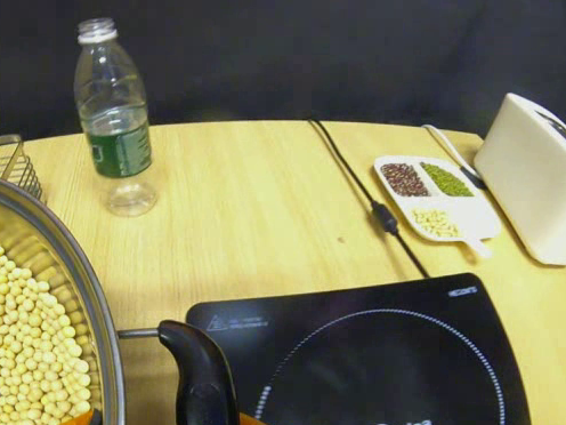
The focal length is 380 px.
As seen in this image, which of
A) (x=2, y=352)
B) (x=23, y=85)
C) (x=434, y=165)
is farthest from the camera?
(x=434, y=165)

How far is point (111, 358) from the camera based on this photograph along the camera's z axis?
104mm

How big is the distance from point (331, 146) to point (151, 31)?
12.71 inches

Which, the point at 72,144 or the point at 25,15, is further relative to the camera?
the point at 72,144

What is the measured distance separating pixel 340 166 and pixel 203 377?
0.455 m

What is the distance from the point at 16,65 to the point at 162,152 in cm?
26.6

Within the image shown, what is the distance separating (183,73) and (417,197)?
1.254 ft

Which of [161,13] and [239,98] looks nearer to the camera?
[161,13]

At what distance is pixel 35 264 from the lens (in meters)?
0.156

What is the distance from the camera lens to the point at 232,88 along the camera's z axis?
0.543m

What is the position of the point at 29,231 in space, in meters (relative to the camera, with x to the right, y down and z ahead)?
(-0.122, 0.008, 0.145)

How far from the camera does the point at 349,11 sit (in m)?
0.483

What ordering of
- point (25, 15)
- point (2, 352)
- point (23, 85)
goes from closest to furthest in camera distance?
point (2, 352), point (25, 15), point (23, 85)

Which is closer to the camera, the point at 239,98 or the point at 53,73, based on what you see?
the point at 53,73

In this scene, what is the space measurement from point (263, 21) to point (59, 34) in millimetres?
280

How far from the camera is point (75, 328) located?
0.146 meters

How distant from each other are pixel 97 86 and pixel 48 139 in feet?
1.136

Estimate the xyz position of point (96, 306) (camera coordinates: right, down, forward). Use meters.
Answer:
(-0.066, 0.039, 0.115)

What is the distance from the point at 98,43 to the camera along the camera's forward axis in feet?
0.736

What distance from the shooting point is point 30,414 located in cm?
11.3

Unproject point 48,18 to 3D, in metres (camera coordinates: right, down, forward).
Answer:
(-0.269, -0.309, 0.348)

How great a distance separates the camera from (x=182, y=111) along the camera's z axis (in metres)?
0.551

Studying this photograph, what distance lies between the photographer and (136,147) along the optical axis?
0.310 meters
